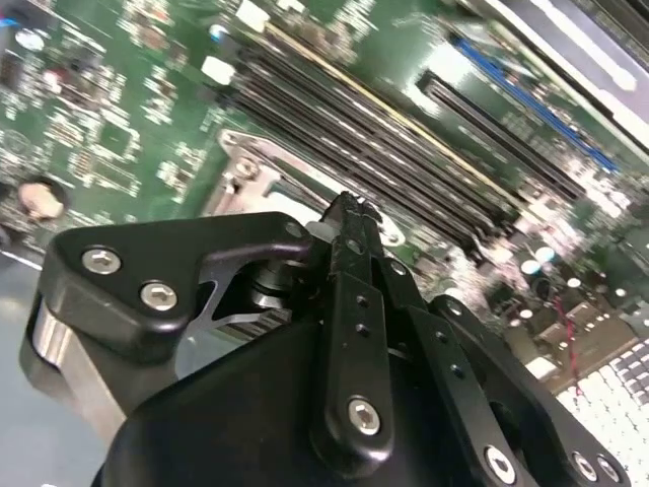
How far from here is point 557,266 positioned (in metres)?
0.21

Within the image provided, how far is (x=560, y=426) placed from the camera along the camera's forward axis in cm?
8.4

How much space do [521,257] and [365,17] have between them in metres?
0.14

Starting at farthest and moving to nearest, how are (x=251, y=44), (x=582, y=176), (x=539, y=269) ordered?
1. (x=539, y=269)
2. (x=582, y=176)
3. (x=251, y=44)

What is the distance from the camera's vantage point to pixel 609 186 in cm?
18.7

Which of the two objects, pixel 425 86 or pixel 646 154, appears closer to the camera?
pixel 646 154

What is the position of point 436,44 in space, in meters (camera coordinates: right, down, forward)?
(0.045, -0.078, 0.158)

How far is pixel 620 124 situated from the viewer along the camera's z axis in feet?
0.34

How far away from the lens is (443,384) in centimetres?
7.7

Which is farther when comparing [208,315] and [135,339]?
[208,315]

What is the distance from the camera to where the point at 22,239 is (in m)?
0.22

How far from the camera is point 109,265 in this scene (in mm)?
70

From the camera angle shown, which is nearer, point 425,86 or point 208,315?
point 208,315

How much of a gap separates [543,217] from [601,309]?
0.205 ft

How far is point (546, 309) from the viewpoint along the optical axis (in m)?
0.22

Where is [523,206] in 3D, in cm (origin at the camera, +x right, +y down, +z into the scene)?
(9.6, -1.7, 19.1)

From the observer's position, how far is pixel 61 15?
158mm

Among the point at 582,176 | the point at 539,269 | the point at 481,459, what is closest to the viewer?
the point at 481,459

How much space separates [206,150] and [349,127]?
0.218 ft

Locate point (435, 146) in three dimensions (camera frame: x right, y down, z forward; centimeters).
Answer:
(5.0, -4.2, 17.9)

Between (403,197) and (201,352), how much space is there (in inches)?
5.70

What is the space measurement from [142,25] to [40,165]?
0.292 ft

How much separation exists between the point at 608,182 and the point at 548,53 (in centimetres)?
12.1
